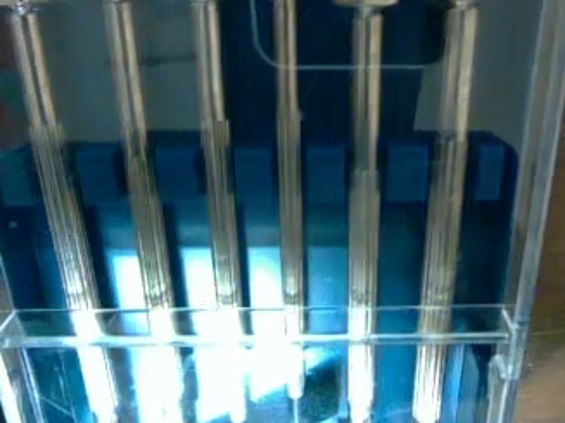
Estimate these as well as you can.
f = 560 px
**Question:** is the spot at pixel (439, 271) closer than 44mm to the camera
Write 1 for yes and 0 for no.
**Answer:** 0

**Question:** Give me the direct distance from the spot at pixel (168, 410) to the spot at pixel (21, 246). (in mm)
**Answer:** 35mm

**Question:** Compute the depth of the spot at pixel (21, 246) in camera coordinates. (in mm)
**Answer:** 81mm

**Question:** Camera distance of the spot at pixel (374, 189) in mm?
**Answer:** 76mm

**Question:** Tell me the distance between the camera and the spot at pixel (211, 370). (in mm)
**Answer:** 89mm

**Question:** what is distance of the spot at pixel (109, 261) to the camera
(in mm)
**Answer:** 82mm

